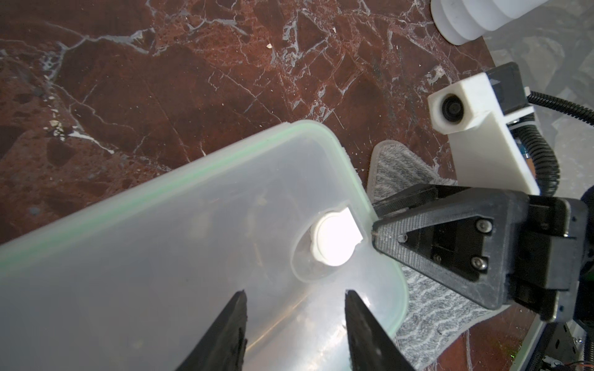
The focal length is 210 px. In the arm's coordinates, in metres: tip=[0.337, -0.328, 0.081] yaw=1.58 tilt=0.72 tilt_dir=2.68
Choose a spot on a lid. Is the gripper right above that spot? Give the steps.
Lid: at (120, 281)
Going straight down, the gripper lands at: (256, 265)
Offset right in the picture ≈ -0.092 m
Offset up in the picture ≈ -0.003 m
Picture right, in the arm's axes = (cos(yaw), sin(yaw)) = (cos(1.58), sin(1.58)) = (-0.009, 1.000)
Picture up, in the arm's axes = (-sin(yaw), cos(yaw)) = (-1.000, -0.009)
Move = offset right * picture right + offset up * picture up = -0.092 * (-0.009, 1.000) + (-0.003) * (-1.000, -0.009) = (0.004, -0.092) m
New position = tip + move = (0.337, -0.328) + (0.004, -0.092) = (0.341, -0.420) m
Distance to move = sqrt(0.004^2 + (-0.092)^2) = 0.092 m
Lined up (within 0.02 m)? 0.092 >= 0.02, so no
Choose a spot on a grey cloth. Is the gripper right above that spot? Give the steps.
Grey cloth: at (442, 314)
Going straight down, the gripper lands at: (256, 265)
Offset right in the picture ≈ 0.212 m
Offset up in the picture ≈ -0.064 m
Picture right, in the arm's axes = (cos(yaw), sin(yaw)) = (cos(1.58), sin(1.58)) = (-0.009, 1.000)
Picture up, in the arm's axes = (-sin(yaw), cos(yaw)) = (-1.000, -0.009)
Move = offset right * picture right + offset up * picture up = 0.212 * (-0.009, 1.000) + (-0.064) * (-1.000, -0.009) = (0.062, 0.213) m
New position = tip + move = (0.337, -0.328) + (0.062, 0.213) = (0.399, -0.115) m
Distance to move = sqrt(0.062^2 + 0.213^2) = 0.222 m
Lined up (within 0.02 m)? 0.222 >= 0.02, so no
